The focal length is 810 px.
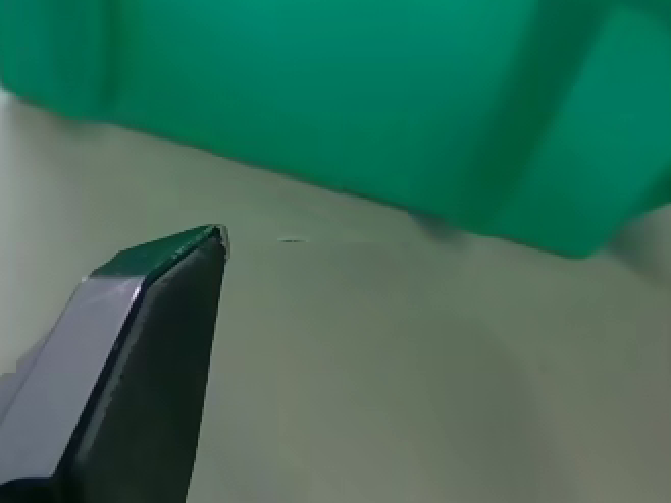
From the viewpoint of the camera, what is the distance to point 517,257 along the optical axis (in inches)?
7.62

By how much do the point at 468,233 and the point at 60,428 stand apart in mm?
143

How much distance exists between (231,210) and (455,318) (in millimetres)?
57

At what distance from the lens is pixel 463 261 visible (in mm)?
190

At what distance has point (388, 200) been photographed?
19.1cm

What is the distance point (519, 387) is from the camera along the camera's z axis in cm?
16.9

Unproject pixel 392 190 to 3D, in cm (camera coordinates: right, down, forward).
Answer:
(1.4, -1.4, 18.7)

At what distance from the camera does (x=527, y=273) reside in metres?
0.191

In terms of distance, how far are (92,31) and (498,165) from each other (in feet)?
0.293

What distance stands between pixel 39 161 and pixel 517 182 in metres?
0.107

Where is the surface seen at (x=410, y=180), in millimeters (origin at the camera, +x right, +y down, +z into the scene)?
(17, -16, 182)

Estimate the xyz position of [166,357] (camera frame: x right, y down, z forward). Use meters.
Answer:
(-0.016, 0.010, 0.080)

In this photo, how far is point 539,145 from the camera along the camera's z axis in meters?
0.164

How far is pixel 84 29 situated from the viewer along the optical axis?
6.65 inches

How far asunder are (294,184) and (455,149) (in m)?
0.043

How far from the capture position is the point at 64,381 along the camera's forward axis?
68mm

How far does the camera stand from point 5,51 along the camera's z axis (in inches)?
7.23

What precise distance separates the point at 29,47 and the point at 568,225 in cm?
12.6
